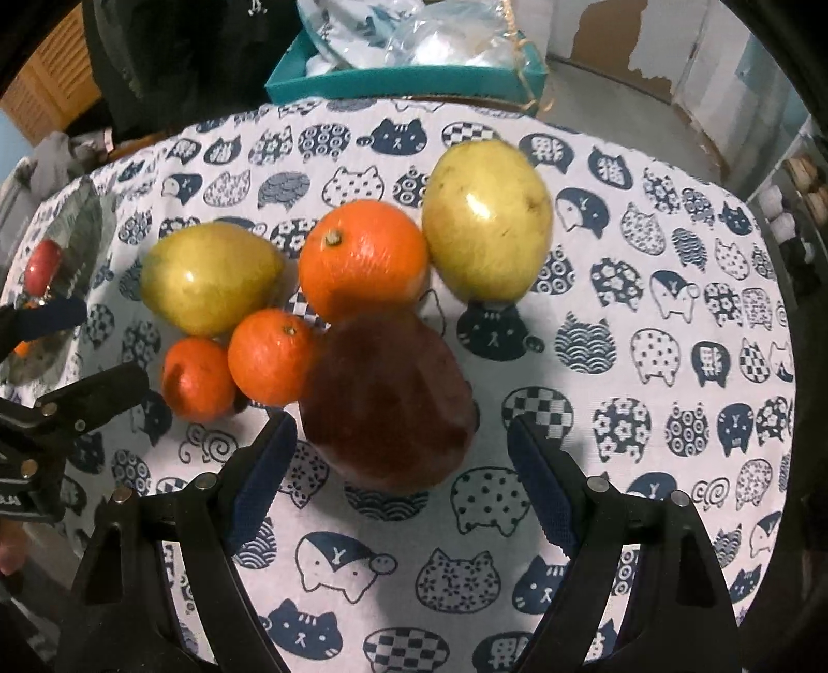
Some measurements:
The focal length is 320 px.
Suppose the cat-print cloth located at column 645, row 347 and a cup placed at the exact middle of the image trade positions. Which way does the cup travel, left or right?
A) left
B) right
B
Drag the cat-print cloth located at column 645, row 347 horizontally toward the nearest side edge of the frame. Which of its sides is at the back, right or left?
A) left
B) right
A
